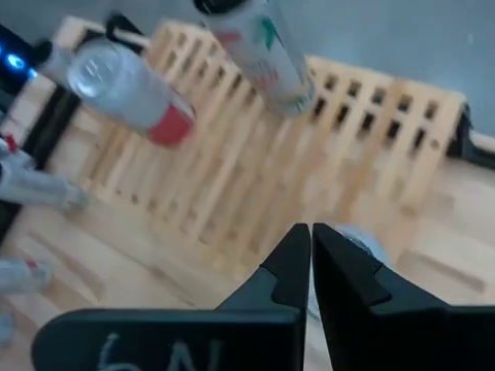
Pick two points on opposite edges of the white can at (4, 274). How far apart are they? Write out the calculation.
Actual size ≈ 5.6 cm
Edges: (4, 260), (4, 294)
Apparent size = 294 - 260 = 34 px
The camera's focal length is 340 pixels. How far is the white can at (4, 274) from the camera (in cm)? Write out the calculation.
Depth = focal length * actual size / apparent size = 340 * 5.6 / 34 = 56.0 cm
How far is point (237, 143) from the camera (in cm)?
37.2
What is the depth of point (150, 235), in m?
0.57
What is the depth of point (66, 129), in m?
0.70
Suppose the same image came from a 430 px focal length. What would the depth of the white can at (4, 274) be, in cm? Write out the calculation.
Depth = focal length * actual size / apparent size = 430 * 5.6 / 34 = 70.8 cm
